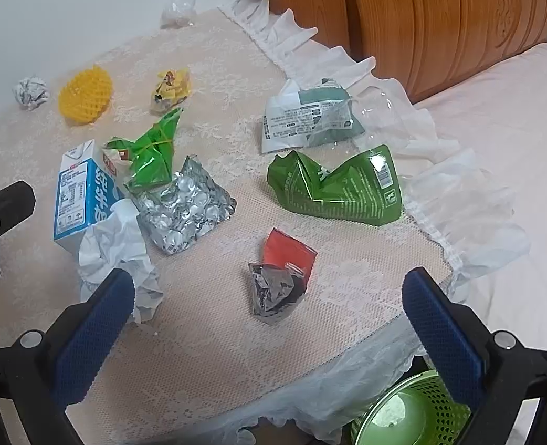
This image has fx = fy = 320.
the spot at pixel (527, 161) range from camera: 25.3 in
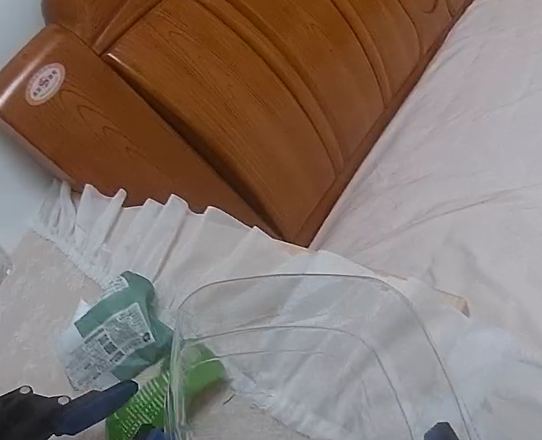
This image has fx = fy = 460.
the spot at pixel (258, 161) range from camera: 25.2 in
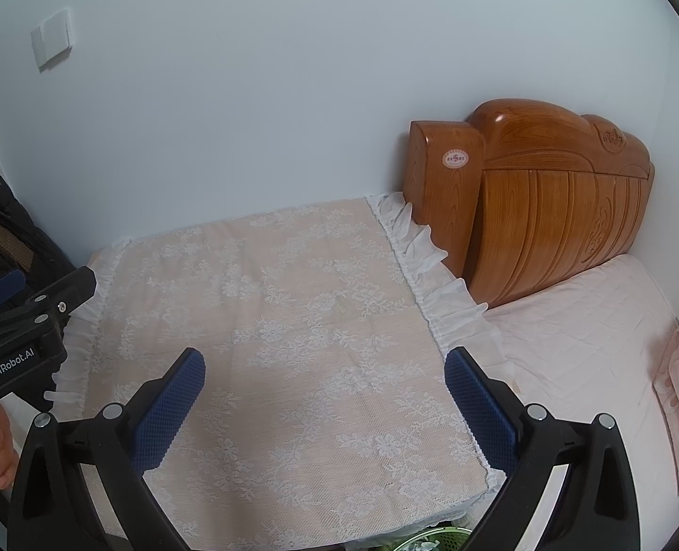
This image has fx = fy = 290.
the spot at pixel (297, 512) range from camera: 9.5 in
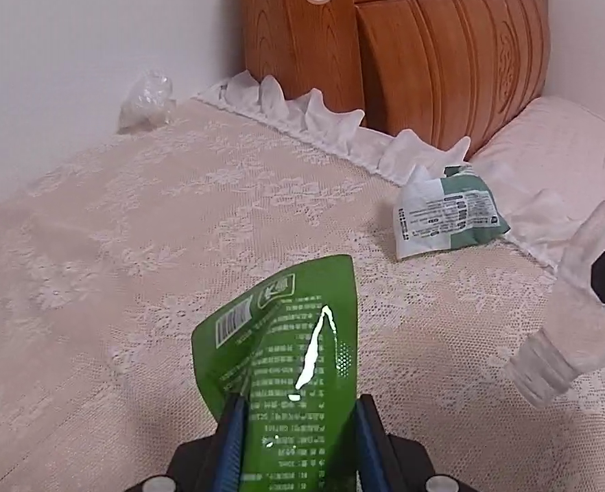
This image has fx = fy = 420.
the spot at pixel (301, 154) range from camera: 16.8 in
